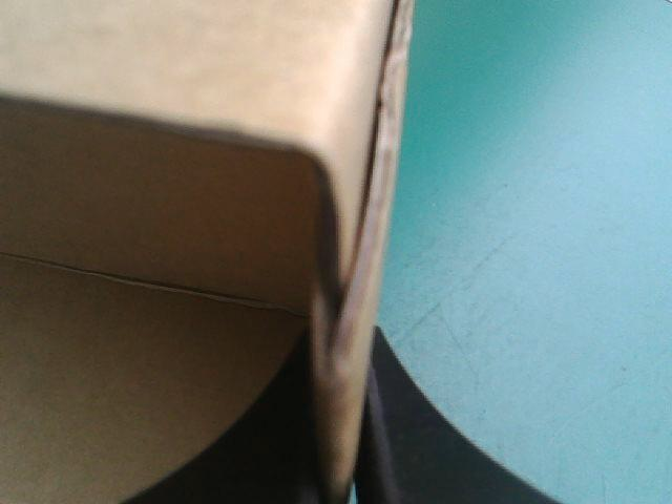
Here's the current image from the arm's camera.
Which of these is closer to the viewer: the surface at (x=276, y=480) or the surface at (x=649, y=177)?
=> the surface at (x=276, y=480)
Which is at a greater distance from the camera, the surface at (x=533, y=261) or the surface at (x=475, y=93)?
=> the surface at (x=475, y=93)
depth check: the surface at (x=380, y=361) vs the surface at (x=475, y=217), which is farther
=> the surface at (x=475, y=217)
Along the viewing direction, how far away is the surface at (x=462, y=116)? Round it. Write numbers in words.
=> thirty-two centimetres
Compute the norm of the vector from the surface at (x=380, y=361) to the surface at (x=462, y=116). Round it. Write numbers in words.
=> twenty-five centimetres
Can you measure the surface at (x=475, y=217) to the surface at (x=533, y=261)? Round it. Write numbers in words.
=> four centimetres
